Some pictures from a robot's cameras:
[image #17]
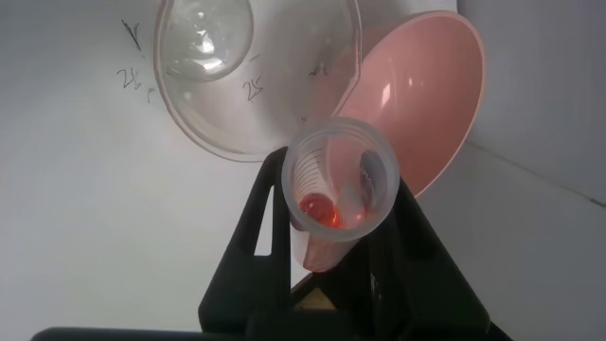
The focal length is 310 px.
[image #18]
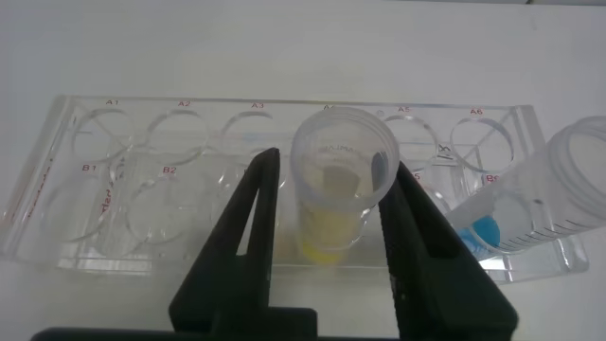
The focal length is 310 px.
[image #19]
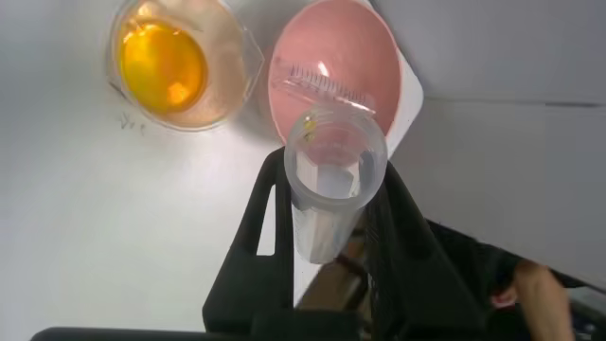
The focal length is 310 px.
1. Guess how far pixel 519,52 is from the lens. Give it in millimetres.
approximately 302 millimetres
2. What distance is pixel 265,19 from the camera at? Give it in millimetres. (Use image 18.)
approximately 286 millimetres
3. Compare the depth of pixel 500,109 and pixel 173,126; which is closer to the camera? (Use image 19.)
pixel 173,126
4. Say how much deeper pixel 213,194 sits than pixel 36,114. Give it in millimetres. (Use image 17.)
approximately 84 millimetres
